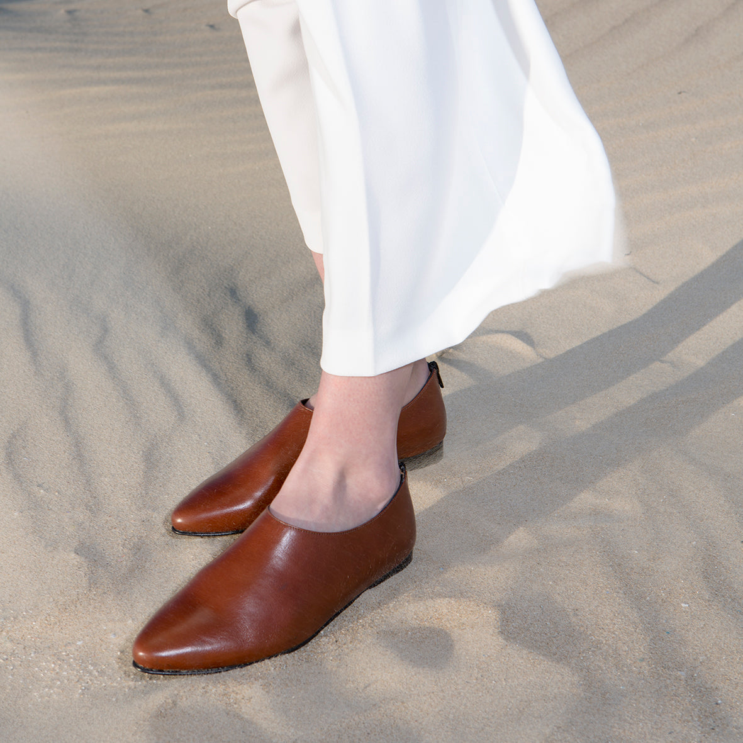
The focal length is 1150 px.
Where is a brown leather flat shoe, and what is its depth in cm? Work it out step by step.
Location: (274, 591)
Opposite edges: (134, 663), (414, 520)
Size in pixels = √((414 - 134)² + (663 - 520)²) = 314 px
Physical size ≈ 24.0 cm
Distance = focal length × physical size / size in pixels = 1150 × 24.0 / 314 = 87.9 cm
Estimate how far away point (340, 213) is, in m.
0.80
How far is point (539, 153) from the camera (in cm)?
85.3
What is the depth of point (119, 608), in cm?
92.8
